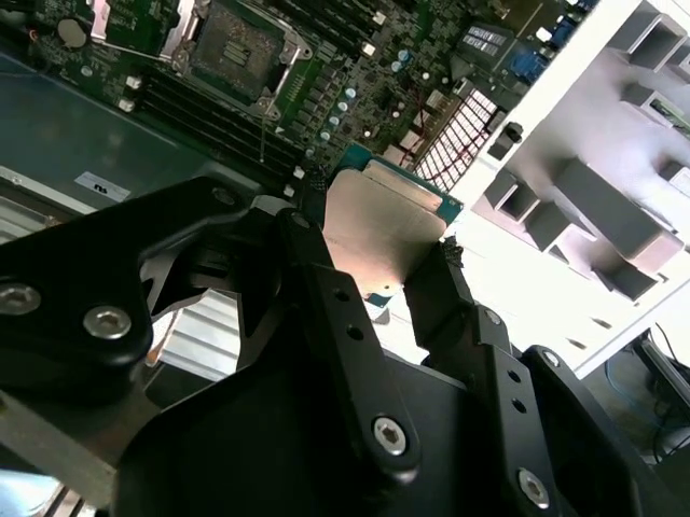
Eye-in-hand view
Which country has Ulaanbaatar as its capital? Mongolia
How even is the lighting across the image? The lighting is uneven, with a washed-out bright white area on the right and dark shadows on the black gripper.
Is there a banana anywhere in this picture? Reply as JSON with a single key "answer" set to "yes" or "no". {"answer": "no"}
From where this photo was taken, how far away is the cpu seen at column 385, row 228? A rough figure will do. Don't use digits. one hundred forty-eight millimetres
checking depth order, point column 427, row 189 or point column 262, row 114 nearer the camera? point column 427, row 189
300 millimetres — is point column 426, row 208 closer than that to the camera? yep
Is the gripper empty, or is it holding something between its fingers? The gripper is holding a flat, square chip with a metal top between its fingers.
